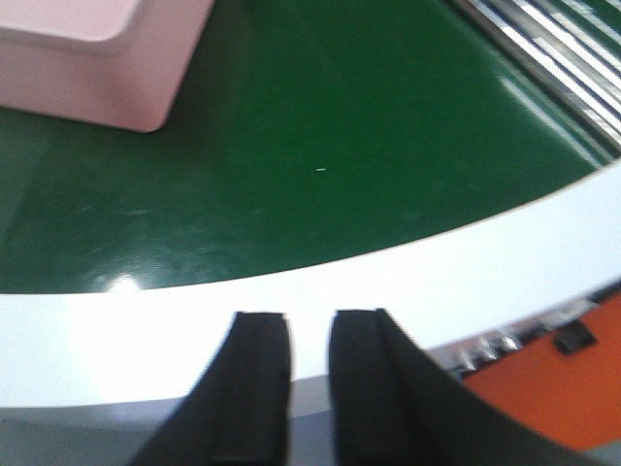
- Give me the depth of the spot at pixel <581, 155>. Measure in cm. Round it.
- 35 centimeters
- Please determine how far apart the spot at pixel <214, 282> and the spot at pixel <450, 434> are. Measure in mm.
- 255 millimeters
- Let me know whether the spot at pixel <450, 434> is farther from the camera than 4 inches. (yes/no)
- no
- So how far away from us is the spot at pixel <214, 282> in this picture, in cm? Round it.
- 31 centimeters
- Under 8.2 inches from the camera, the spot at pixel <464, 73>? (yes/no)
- no
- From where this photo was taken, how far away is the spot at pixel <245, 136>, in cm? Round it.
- 36 centimeters
